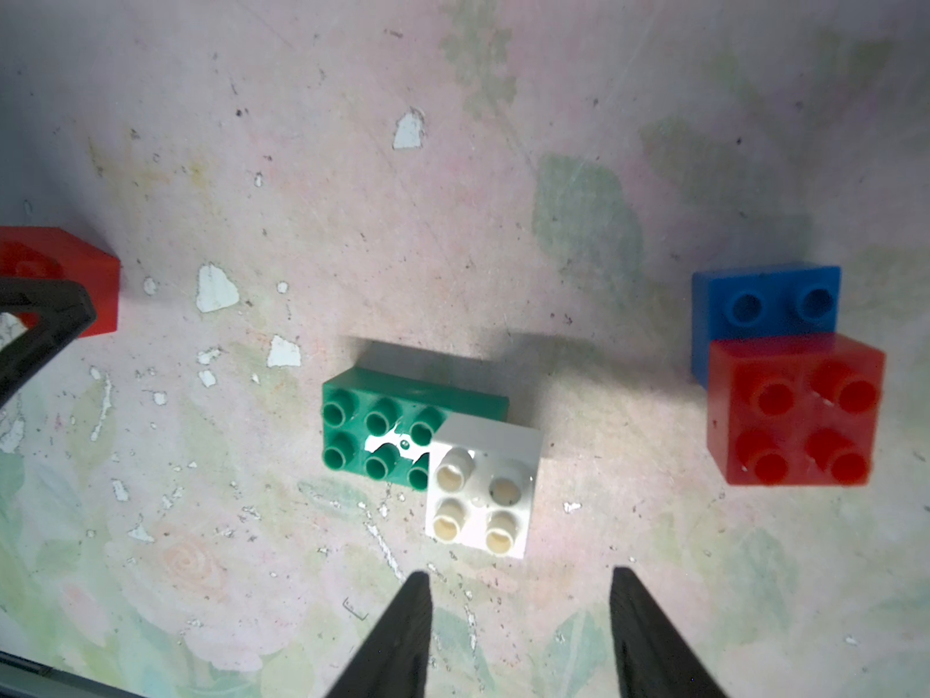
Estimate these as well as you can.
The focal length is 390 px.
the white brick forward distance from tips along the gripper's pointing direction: 0.021 meters
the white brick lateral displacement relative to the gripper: left: 0.008 meters
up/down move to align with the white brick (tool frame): up: 0.009 meters
